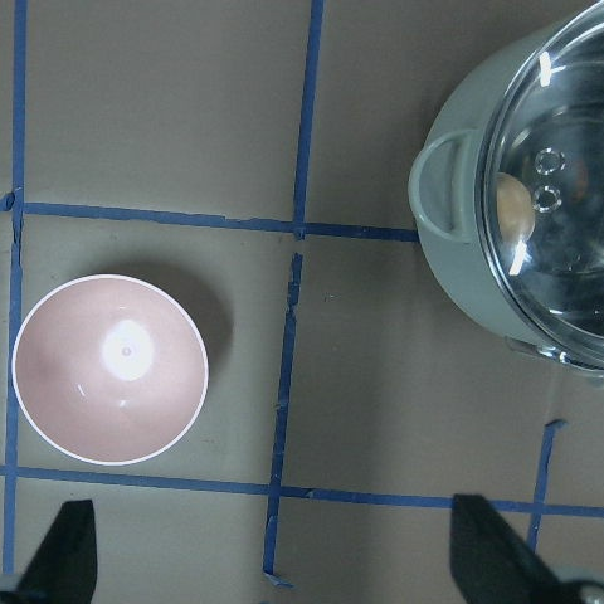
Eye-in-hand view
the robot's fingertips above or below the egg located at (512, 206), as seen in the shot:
below
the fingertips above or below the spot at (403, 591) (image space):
above
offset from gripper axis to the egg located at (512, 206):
0.19 metres to the right, then 0.10 metres up
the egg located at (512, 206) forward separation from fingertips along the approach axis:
0.27 metres
